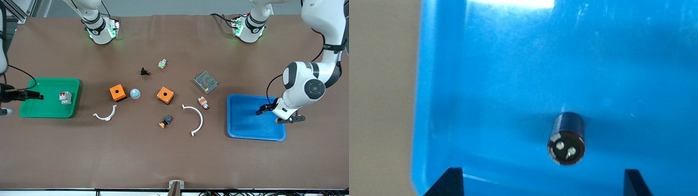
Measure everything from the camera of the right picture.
**How far should I advance the hand so its fingertips are level with the blue plastic tray seen at (442,84)? Report lengths in cm. Tell me briefly.**
About 9.2 cm, forward only.

**Which side of the fingers is the blue plastic tray seen at (442,84) on, and how far over? Report lengths in cm. Tell me briefly.**
9.6 cm to the left, approximately.

**Determine the vertical component, in the gripper camera image, of the blue plastic tray seen at (442,84)'s offset from the gripper's pointing line. Report lengths in cm. Answer in a sentence.**
The blue plastic tray seen at (442,84) is 5.0 cm up.

